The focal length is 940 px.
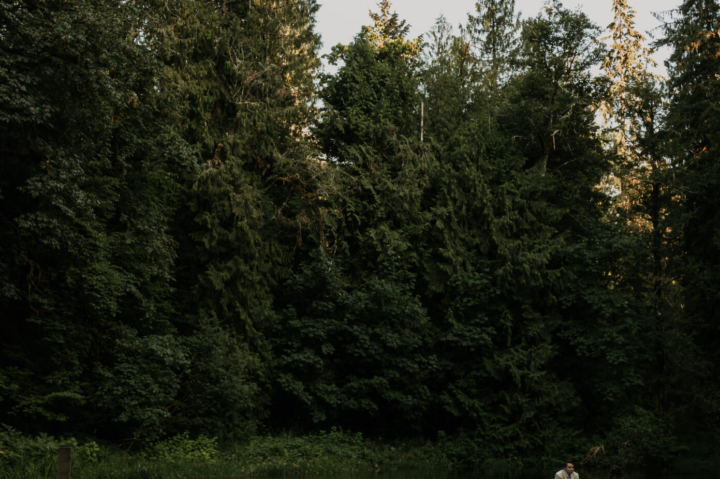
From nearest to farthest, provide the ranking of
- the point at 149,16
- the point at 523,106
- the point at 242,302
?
the point at 149,16
the point at 242,302
the point at 523,106

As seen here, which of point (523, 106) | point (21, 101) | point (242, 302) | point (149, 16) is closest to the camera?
point (21, 101)

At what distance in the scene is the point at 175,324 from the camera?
36.1 m

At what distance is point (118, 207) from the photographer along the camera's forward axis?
32003 millimetres

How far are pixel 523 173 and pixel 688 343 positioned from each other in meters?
10.4

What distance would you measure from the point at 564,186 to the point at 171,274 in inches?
763

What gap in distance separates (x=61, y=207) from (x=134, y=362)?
21.3 ft

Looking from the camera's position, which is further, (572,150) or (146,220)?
(572,150)

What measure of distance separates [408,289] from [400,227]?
119 inches

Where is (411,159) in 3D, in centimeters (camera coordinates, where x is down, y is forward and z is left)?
(-366, 4252, -237)

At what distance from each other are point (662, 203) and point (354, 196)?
14.1 m

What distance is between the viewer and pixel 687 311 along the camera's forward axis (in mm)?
40829

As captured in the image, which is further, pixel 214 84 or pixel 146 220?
pixel 214 84

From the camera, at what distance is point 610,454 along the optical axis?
3784cm

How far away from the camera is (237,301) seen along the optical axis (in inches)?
1447

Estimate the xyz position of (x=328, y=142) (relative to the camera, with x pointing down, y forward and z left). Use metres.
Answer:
(-4.70, 45.10, 1.49)

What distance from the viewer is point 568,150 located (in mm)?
43991

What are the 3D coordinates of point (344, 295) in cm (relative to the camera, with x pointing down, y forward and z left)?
(233, 3925, 62)

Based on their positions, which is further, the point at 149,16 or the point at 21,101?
the point at 149,16

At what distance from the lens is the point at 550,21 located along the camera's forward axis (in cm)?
4300

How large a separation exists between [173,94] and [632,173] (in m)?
23.2

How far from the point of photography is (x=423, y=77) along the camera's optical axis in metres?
47.5

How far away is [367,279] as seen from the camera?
39.8 meters
